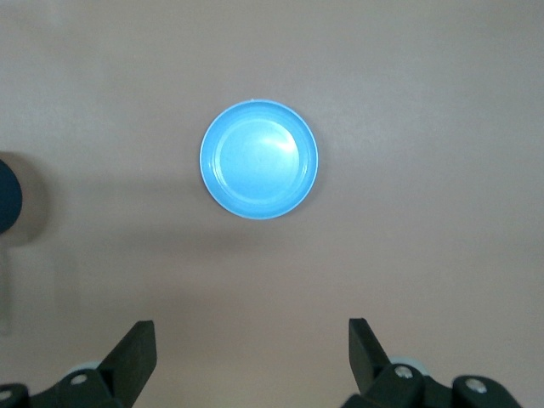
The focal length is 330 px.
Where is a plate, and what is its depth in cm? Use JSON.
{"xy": [259, 148], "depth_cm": 56.2}
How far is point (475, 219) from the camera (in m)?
0.58
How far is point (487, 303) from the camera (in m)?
0.61
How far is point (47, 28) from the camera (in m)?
0.54
